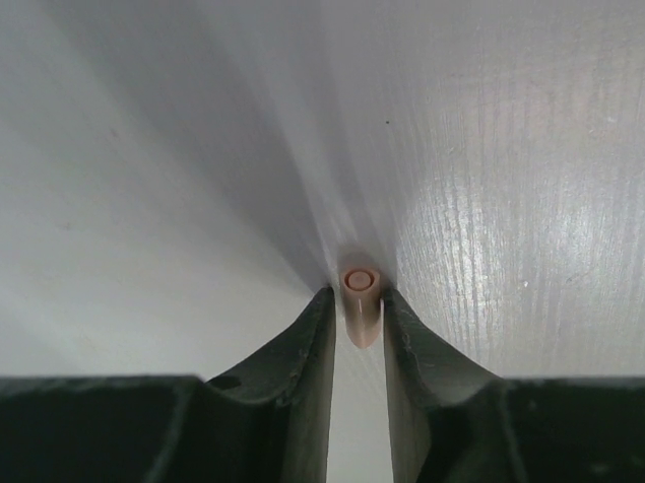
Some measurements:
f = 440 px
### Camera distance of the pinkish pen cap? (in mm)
147 millimeters

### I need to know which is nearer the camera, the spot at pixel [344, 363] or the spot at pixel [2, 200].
The spot at pixel [2, 200]

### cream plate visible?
No

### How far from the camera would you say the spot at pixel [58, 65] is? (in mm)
98 millimeters

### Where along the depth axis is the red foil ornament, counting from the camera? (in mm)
The camera can't see the red foil ornament from here.

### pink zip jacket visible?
No

